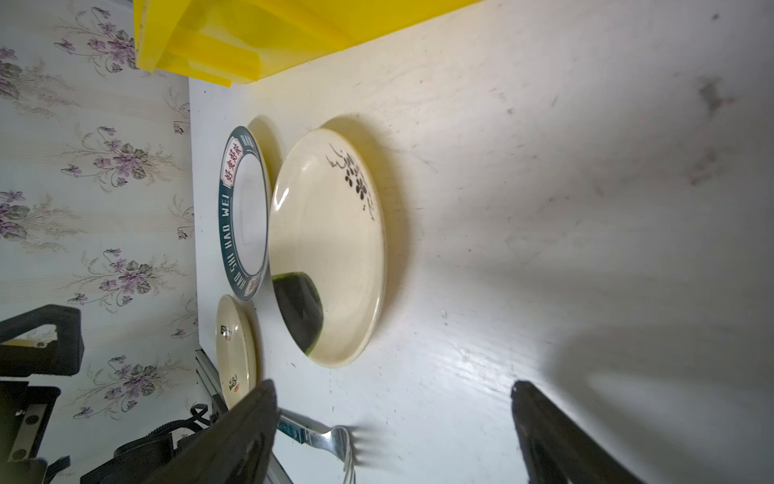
If you covered the right half of this photo with your hand, would most of the yellow plastic bin @ 224,42 still be visible?
(A) no (B) yes
(B)
If something struck the yellow plastic bin @ 224,42 on its left as seen in the photo, would the yellow plastic bin @ 224,42 move toward the middle or the edge of the frame?
(A) the middle (B) the edge
(A)
